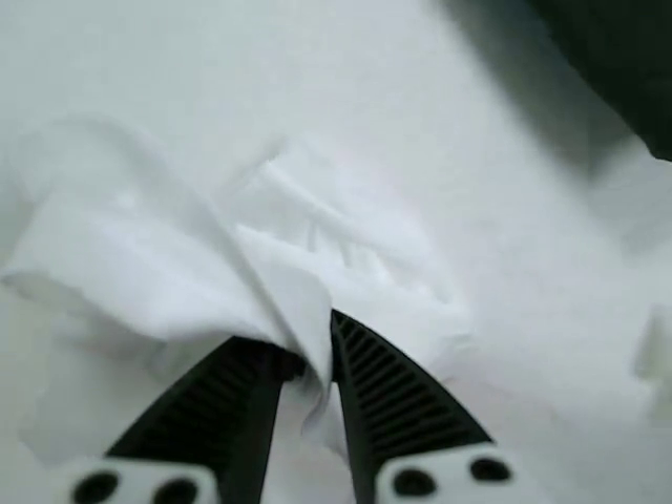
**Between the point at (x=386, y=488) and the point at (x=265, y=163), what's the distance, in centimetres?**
15 centimetres

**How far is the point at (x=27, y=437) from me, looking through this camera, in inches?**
8 inches

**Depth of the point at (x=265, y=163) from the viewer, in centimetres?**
20 centimetres

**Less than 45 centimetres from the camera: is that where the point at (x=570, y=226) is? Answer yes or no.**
Yes

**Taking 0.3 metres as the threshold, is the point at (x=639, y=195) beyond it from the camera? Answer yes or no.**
No

